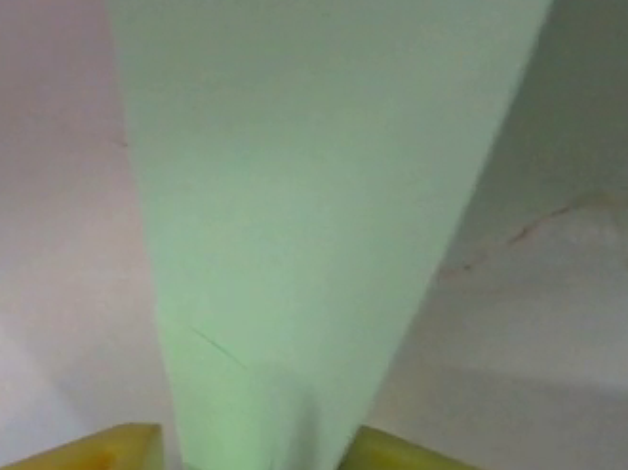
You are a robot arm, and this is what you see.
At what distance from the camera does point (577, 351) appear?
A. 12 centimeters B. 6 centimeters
A. 12 centimeters

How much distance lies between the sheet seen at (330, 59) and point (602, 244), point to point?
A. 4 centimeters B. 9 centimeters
A. 4 centimeters

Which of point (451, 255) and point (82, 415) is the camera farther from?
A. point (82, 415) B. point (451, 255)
A. point (82, 415)

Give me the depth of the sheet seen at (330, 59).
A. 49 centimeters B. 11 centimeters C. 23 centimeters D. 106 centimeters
B. 11 centimeters

